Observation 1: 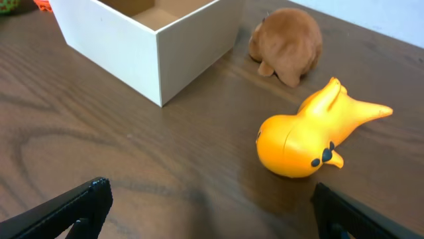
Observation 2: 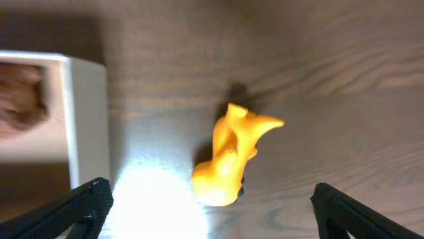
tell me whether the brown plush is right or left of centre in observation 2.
Left
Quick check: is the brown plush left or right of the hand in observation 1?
Right
